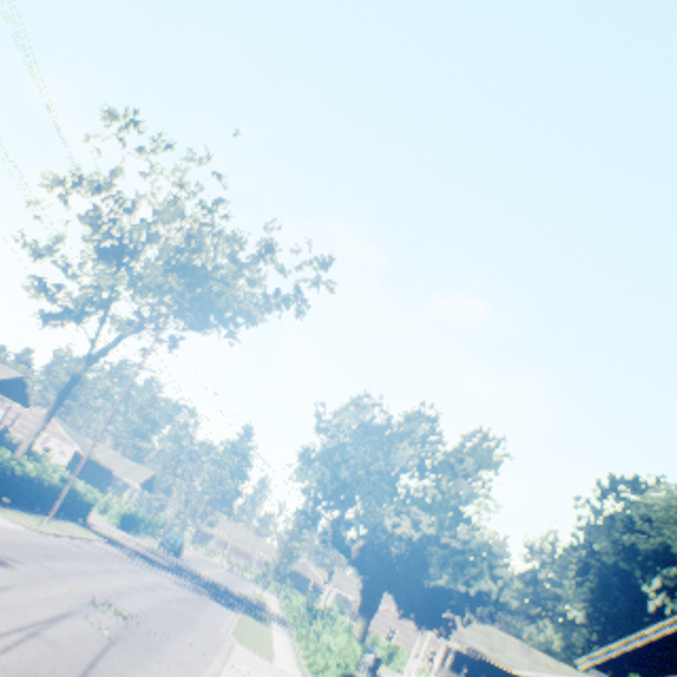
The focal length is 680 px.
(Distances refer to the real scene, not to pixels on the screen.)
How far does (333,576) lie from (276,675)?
191ft

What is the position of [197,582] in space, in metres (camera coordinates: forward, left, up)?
(44.42, 9.69, -16.53)

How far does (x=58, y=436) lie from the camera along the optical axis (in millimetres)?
68532

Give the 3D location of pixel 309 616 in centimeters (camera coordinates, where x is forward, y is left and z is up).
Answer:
(3726, 180, -1557)

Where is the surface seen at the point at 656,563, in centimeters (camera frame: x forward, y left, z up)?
(5701, -2548, -1849)

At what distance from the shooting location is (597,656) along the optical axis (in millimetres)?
15929

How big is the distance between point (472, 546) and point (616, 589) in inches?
1692

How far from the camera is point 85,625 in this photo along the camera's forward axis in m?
15.2

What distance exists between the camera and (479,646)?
4674 cm

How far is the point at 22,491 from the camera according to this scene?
3223cm

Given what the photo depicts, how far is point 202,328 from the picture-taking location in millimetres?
43957

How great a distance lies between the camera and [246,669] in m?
20.6

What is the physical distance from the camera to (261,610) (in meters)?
49.2

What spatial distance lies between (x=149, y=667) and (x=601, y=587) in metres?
62.7

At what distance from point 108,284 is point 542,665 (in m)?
39.9

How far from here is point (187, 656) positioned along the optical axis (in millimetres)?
17816
